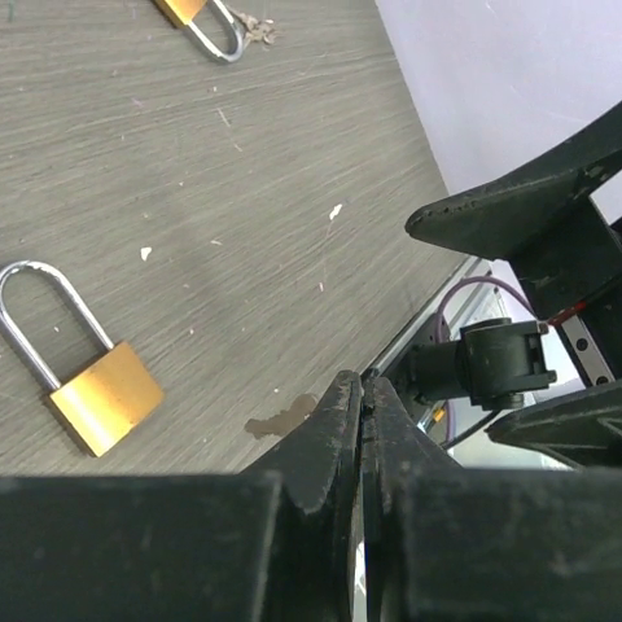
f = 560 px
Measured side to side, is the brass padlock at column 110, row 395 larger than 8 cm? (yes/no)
No.
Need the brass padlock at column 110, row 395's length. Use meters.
0.114 m.
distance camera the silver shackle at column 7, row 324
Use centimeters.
30.0 cm.
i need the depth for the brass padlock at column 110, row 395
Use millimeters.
326 mm.
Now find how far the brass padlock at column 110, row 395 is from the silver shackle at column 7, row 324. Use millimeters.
67 mm.
